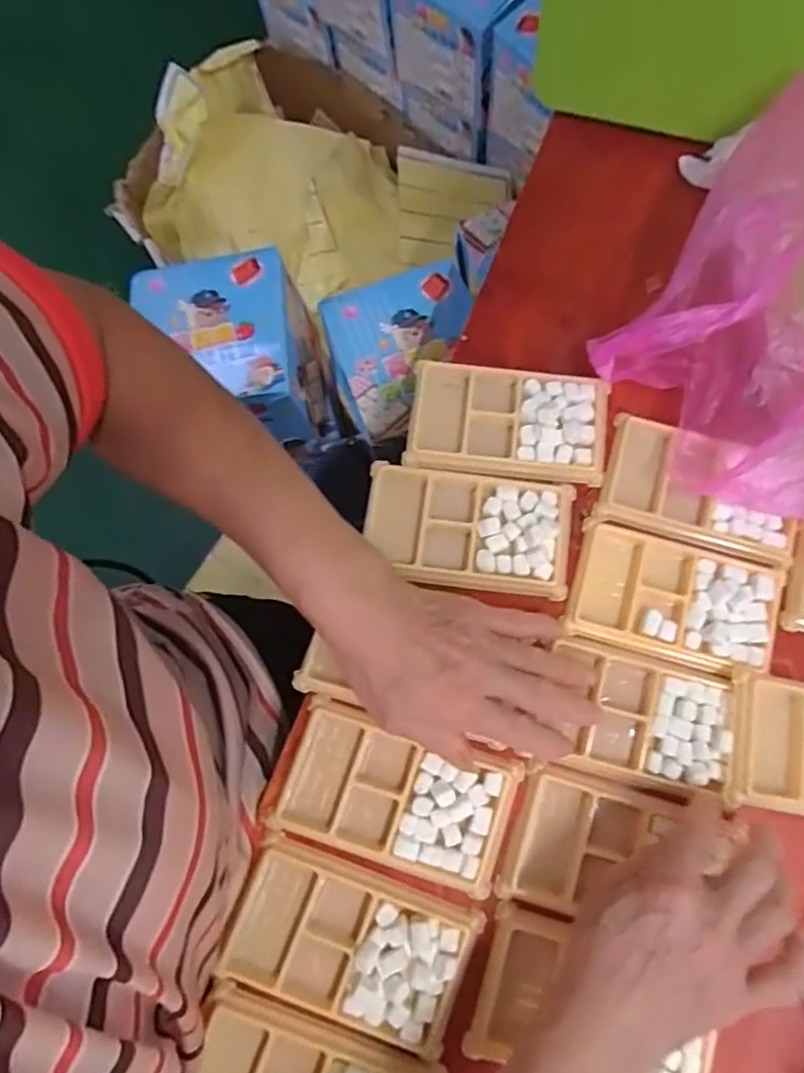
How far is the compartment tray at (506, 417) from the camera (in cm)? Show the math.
Endpoints: (411, 414), (606, 435)
Real size ≈ 13.6 cm
Size in pixels = √((606 - 411)² + (435 - 414)²) = 196 px
Focal length ≈ 620 px
Distance = focal length × real size / size in pixels = 620 × 13.6 / 196 = 43.0 cm
